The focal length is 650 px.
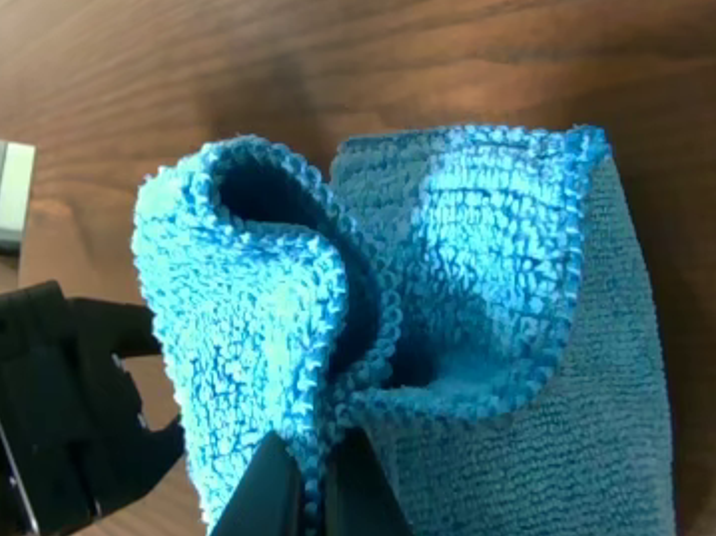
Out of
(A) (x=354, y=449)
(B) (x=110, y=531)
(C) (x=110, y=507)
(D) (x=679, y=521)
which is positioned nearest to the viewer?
(A) (x=354, y=449)

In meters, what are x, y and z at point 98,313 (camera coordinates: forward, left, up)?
(0.203, 0.083, -0.015)

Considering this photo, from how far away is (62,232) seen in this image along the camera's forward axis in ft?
1.290

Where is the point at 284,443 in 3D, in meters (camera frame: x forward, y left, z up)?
(0.088, 0.010, -0.024)

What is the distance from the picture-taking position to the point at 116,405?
193mm

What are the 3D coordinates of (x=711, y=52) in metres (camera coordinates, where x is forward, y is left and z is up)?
(0.163, -0.087, 0.053)

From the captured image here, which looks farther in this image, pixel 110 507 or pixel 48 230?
pixel 48 230

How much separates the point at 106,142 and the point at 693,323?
318 millimetres

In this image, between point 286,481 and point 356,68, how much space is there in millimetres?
192

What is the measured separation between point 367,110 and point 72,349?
0.425 ft

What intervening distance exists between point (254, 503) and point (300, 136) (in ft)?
0.668

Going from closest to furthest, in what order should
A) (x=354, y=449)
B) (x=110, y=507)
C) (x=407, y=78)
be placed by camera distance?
(x=354, y=449) < (x=110, y=507) < (x=407, y=78)

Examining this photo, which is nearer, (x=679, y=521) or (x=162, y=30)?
(x=679, y=521)

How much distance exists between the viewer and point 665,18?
171 millimetres

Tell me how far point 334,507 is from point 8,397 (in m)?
0.136

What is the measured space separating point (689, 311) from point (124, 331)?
0.163 meters

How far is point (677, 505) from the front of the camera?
16.1cm

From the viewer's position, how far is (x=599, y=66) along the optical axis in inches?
7.14

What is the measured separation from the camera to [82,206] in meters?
0.378

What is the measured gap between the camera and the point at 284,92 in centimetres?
26.6

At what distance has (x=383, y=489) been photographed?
2.93 inches

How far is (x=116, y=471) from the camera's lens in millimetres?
185

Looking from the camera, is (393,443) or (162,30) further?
(162,30)
